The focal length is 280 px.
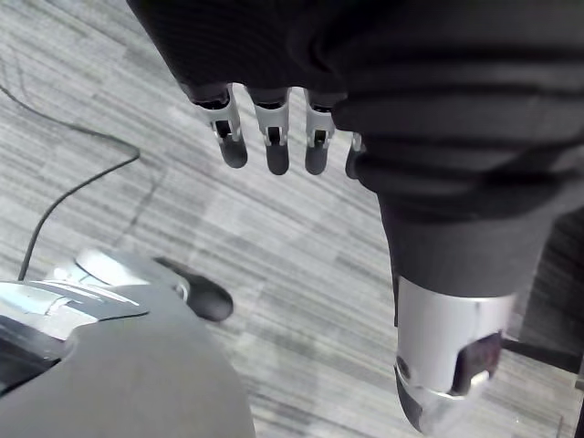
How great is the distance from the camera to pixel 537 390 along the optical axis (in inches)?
31.52

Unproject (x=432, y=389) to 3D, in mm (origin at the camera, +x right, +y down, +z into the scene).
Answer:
(42, 51, 90)

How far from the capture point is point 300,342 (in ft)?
2.175

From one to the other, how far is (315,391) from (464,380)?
0.671 meters

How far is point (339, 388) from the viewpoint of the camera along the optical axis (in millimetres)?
681

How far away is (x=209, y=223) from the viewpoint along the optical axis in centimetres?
63.1

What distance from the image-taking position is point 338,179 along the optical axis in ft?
2.404

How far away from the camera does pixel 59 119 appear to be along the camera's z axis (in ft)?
1.889

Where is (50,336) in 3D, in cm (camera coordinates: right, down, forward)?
(-15.7, 6.7, 17.7)

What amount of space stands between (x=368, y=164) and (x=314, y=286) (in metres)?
0.639

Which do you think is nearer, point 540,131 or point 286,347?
point 540,131

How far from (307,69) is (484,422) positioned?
3.260ft

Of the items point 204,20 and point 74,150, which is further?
point 74,150

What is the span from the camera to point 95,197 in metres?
0.578

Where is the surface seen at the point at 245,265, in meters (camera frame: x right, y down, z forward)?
(-0.128, 0.086, 0.643)

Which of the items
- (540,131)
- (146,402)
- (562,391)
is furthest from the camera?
(562,391)

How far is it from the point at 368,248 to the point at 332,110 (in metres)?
0.695

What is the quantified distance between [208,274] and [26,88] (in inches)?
20.72

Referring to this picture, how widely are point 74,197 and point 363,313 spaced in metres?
0.693

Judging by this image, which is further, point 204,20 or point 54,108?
point 54,108

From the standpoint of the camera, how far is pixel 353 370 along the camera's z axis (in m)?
0.693

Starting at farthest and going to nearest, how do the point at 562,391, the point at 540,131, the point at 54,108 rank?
the point at 562,391 > the point at 54,108 > the point at 540,131

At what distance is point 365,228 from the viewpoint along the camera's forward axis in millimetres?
740
